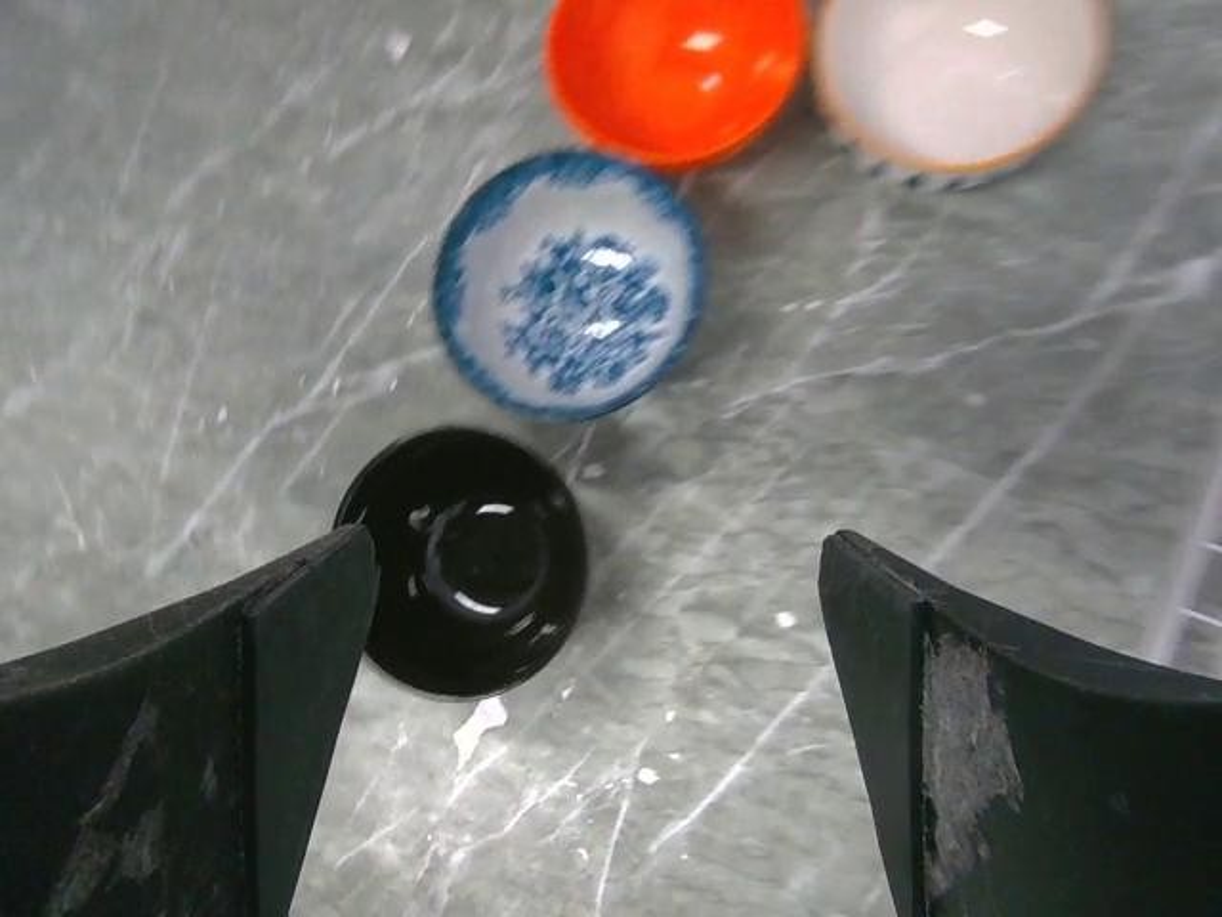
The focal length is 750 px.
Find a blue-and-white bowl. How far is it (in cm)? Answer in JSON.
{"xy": [569, 276], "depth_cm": 36.4}
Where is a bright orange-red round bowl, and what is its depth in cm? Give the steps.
Position in the image: (669, 85)
Edge pixels: (550, 85), (795, 85)
Apparent size = 795 - 550 = 245 px
Real size ≈ 10.6 cm
Distance from the camera = focal length · real size / apparent size = 750 · 10.6 / 245 = 32.4 cm
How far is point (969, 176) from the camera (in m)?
0.309
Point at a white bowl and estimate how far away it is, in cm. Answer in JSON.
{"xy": [944, 94], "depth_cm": 33.4}
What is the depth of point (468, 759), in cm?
35.5
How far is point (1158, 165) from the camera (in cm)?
33.7
